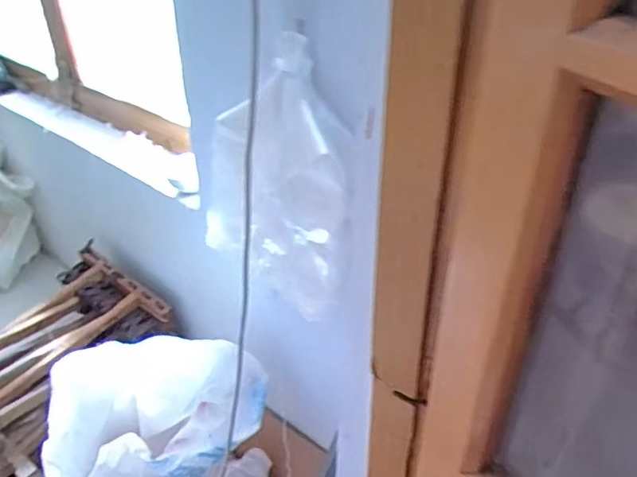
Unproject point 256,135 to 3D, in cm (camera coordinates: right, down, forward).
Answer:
(-7.6, -12.6, 67.3)

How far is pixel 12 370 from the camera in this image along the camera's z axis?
1.036 m

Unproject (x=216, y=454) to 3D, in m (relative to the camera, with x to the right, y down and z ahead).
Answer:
(-0.165, 0.350, 0.887)

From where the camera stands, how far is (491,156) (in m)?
0.350

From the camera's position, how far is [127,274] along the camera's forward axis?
1222 mm

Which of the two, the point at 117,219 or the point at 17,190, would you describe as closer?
the point at 117,219

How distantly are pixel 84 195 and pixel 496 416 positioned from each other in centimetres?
112.1

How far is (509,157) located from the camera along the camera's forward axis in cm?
33.1

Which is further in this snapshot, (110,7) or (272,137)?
(110,7)

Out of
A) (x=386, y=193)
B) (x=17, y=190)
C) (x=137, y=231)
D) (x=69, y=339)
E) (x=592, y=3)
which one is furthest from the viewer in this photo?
(x=17, y=190)

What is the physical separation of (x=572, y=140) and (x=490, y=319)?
144 millimetres

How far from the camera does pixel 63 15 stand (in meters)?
1.204

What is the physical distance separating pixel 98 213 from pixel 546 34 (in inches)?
46.33

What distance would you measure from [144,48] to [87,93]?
0.656 ft

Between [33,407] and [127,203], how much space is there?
461mm

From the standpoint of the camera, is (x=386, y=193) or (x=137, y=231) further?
(x=137, y=231)

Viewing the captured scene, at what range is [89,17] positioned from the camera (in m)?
1.254

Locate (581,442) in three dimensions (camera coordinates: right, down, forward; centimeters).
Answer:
(27.4, 21.3, 57.1)

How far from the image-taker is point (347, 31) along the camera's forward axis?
0.634 metres

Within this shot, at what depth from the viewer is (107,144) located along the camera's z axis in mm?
1246

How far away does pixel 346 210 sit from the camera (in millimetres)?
624

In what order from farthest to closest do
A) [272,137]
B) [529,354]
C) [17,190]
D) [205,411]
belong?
[17,190] > [205,411] > [272,137] > [529,354]

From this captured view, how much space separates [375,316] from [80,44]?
105.5 centimetres
